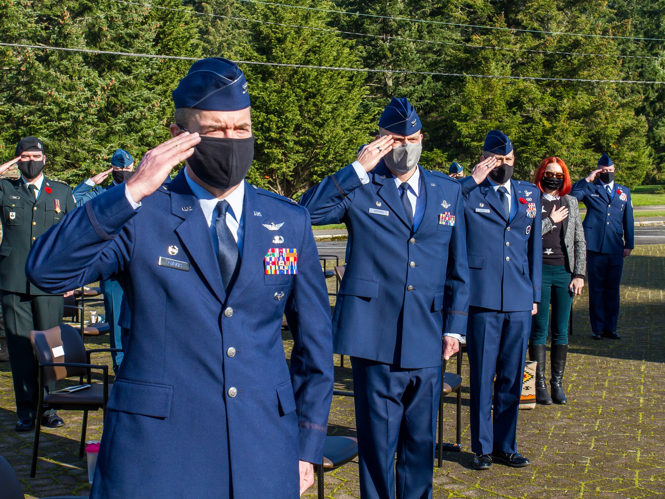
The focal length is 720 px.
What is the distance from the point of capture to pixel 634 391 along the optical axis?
7361 mm

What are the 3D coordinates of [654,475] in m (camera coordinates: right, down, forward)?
(2.32, 1.63, 5.15)

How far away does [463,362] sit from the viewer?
891 centimetres

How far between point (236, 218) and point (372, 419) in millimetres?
1969

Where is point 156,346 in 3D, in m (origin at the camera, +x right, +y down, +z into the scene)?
(-0.51, 0.28, 2.06)

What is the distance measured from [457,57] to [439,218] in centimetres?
4169

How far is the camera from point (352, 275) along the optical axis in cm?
402

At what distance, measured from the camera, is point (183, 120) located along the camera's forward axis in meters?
2.25

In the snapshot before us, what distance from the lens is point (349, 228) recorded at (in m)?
4.09

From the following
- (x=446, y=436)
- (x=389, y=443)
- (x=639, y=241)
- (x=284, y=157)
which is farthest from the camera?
(x=284, y=157)

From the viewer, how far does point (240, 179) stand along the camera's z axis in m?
2.23

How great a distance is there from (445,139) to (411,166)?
42.1m

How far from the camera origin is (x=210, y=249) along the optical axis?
213 centimetres

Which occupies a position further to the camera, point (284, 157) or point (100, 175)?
point (284, 157)

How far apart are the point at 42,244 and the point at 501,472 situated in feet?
13.7

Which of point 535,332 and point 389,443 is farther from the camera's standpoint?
point 535,332

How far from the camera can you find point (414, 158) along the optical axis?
4.00m

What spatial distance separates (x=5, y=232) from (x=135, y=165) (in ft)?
90.1

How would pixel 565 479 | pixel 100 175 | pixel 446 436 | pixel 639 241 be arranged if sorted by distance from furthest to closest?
1. pixel 639 241
2. pixel 100 175
3. pixel 446 436
4. pixel 565 479

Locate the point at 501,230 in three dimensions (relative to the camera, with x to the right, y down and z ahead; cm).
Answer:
(130, -14, 548)

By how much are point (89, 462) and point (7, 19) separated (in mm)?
33477

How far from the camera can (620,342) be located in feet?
32.2

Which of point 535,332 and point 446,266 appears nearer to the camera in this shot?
point 446,266
